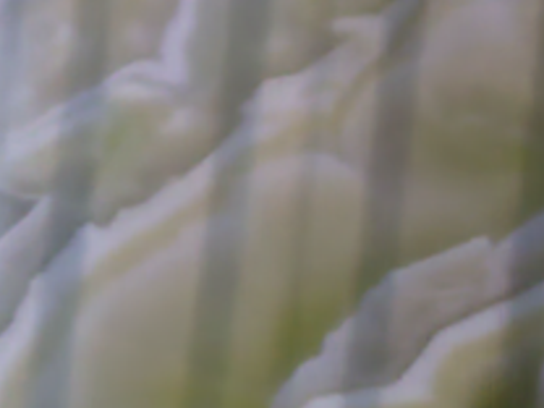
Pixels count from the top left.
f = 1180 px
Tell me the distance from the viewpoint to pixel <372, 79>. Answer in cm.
30.5 cm
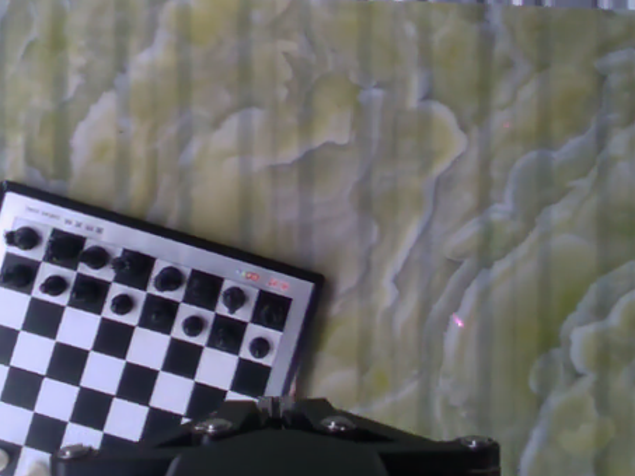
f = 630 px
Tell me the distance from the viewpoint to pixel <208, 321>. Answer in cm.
39.9 cm
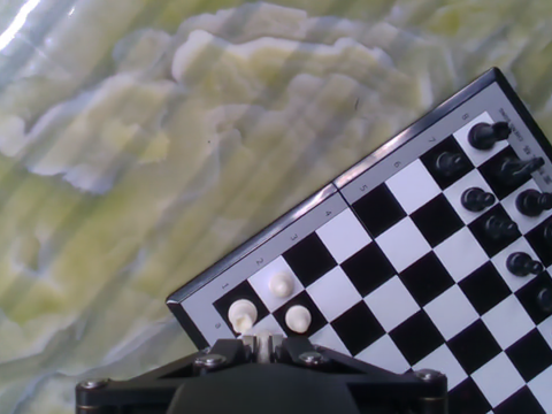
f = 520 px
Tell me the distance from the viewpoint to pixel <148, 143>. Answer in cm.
29.0 cm
